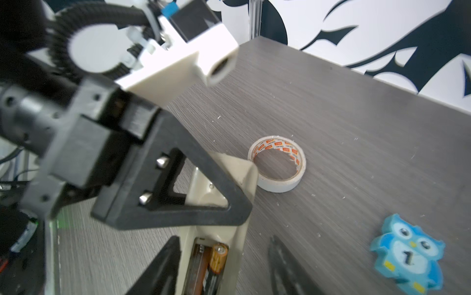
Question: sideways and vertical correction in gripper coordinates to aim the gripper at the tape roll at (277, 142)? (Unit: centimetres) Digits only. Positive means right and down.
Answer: (+9.8, +3.7)

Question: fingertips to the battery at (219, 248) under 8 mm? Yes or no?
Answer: No.

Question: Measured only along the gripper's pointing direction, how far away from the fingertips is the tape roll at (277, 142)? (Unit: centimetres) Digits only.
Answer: 20.9

